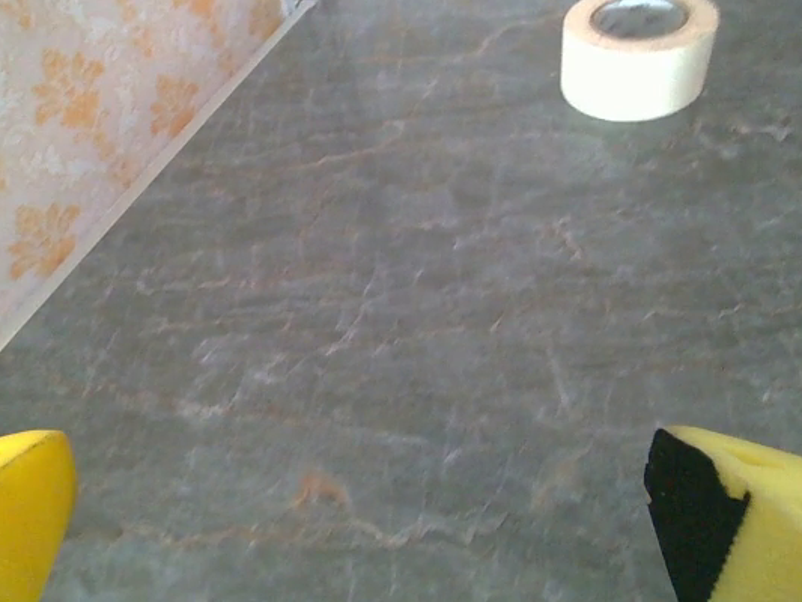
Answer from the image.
Can you tell me how I should move the hand, sideways, vertically and forward or back, to get to the tape roll located at column 640, row 50?
Should be 12.7 cm to the right, 3.5 cm up and 20.6 cm forward.
